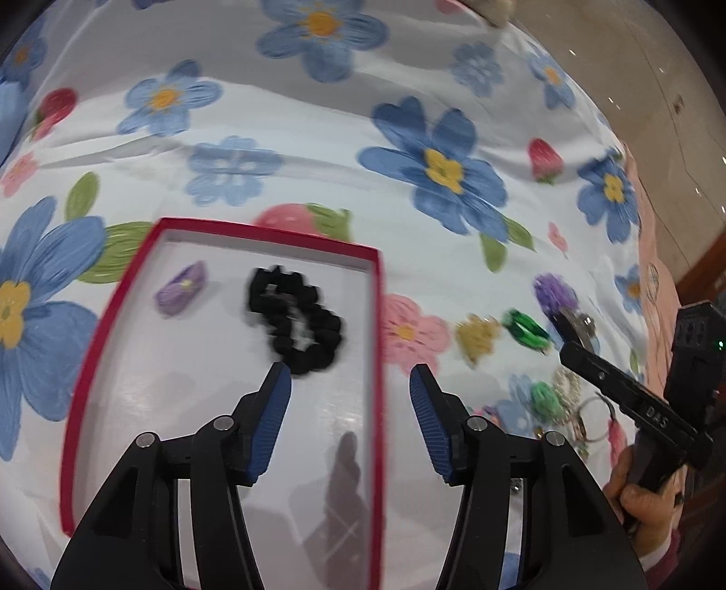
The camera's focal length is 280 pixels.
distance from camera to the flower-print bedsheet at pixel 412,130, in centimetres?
~37.4 cm.

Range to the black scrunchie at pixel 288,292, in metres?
~0.208 m.

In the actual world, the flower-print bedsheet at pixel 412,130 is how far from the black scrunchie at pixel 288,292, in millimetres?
~340 mm.

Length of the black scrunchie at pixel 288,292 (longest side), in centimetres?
~9.1 cm.

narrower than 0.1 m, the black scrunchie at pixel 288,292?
Yes.

